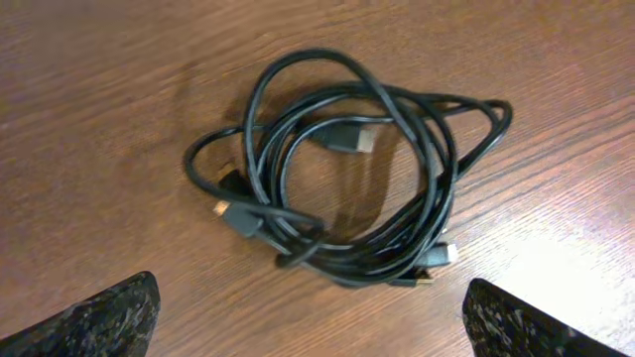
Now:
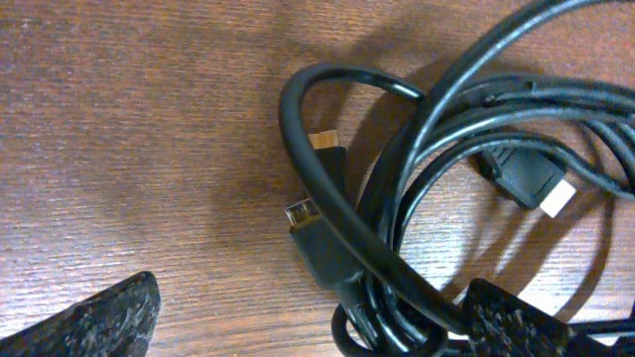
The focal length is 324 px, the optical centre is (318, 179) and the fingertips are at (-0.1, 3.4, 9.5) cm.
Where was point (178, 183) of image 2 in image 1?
[164, 228]
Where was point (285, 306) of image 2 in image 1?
[251, 268]
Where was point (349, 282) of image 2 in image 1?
[258, 227]
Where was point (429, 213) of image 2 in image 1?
[307, 181]
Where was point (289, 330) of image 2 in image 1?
[259, 281]
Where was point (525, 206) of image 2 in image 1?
[357, 153]
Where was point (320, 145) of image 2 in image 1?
[223, 175]
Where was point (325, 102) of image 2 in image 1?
[221, 152]
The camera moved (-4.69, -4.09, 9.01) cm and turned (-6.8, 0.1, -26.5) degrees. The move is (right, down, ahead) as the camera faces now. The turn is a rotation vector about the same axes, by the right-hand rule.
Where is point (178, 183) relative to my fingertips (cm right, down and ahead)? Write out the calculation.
Same point in image 1: (164, 228)
Lens distortion: small
Corrected for the turn = (164, 228) rotated by (6.8, -0.1, 26.5) degrees = (166, 117)
Parallax in y = 117 - 183 = -66 px
Pixels from centre = 117 - 179 = -62 px
Depth = (focal length * move down - pixels from centre * move ahead) / parallax = (324 * (-4.09) - (-62) * 9.01) / (-66) = (-1325.16 - (-558.62)) / (-66) = -766.54 / (-66) = 11.6 cm
Right of the camera = (x - centre x) * depth / focal length = (178 - 318) * 11.6 / 324 = -5.0 cm
Down from the camera = (y - centre y) * depth / focal length = (183 - 179) * 11.6 / 324 = 0.1 cm
From the fingertips = (right, down, depth) - fingertips = (-5.0, 0.1, 11.6) - (-0.1, 3.4, 9.5) = (-4.9, -3.3, 2.1) cm
Is that point where the fingertips would close? no
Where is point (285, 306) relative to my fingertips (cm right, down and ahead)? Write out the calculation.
Same point in image 1: (251, 268)
Lens distortion: small
Corrected for the turn = (251, 268) rotated by (6.8, -0.1, 26.5) degrees = (228, 191)
Parallax in y = 191 - 306 = -115 px
Pixels from centre = 191 - 179 = 12 px
Depth = (focal length * move down - pixels from centre * move ahead) / parallax = (324 * (-4.09) - 12 * 9.01) / (-115) = (-1325.16 - 108.12) / (-115) = -1433.28 / (-115) = 12.5 cm
Right of the camera = (x - centre x) * depth / focal length = (285 - 318) * 12.5 / 324 = -1.3 cm
Down from the camera = (y - centre y) * depth / focal length = (306 - 179) * 12.5 / 324 = 4.9 cm
From the fingertips = (right, down, depth) - fingertips = (-1.3, 4.9, 12.5) - (-0.1, 3.4, 9.5) = (-1.2, 1.5, 3.0) cm
Is that point where the fingertips would close? no
